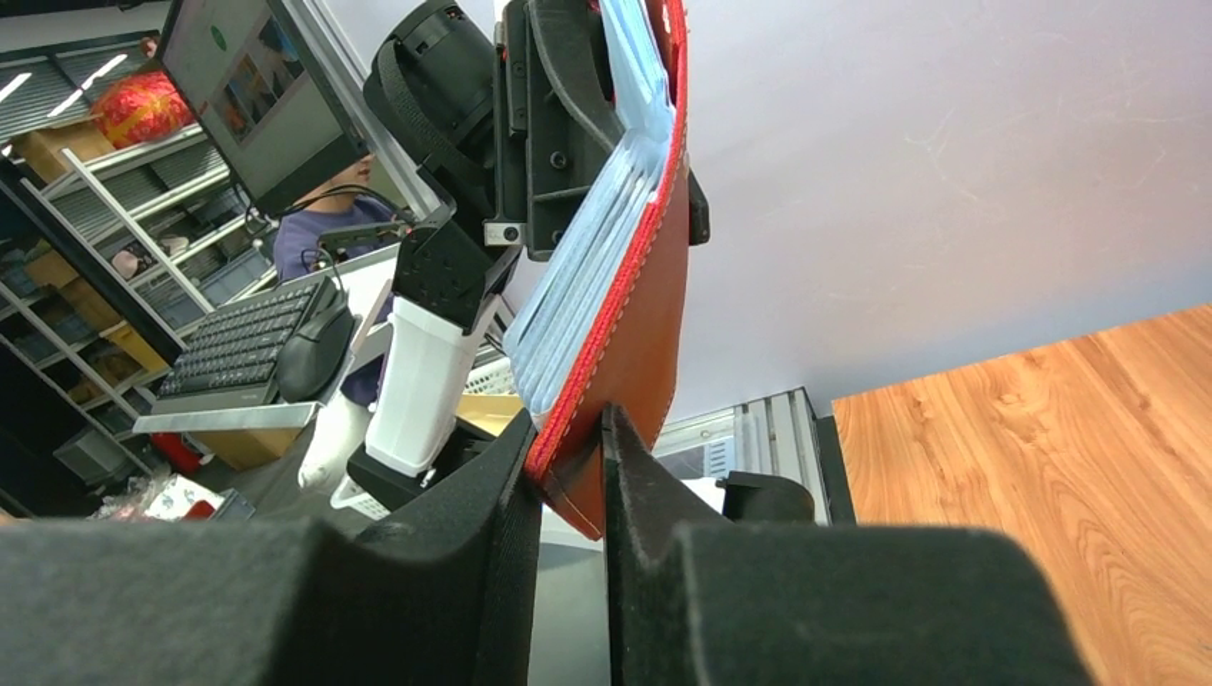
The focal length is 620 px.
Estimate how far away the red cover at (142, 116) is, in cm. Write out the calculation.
Physical size ~ 36.7 cm
Edge pixels: (124, 78), (153, 137)
Size in the image = sqrt((153 - 124)**2 + (137 - 78)**2) = 66 px
Depth = focal length * physical size / size in the image = 620 * 36.7 / 66 = 344.8 cm
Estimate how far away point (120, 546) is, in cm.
3.3
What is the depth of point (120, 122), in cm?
358.1
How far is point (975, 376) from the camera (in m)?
0.648
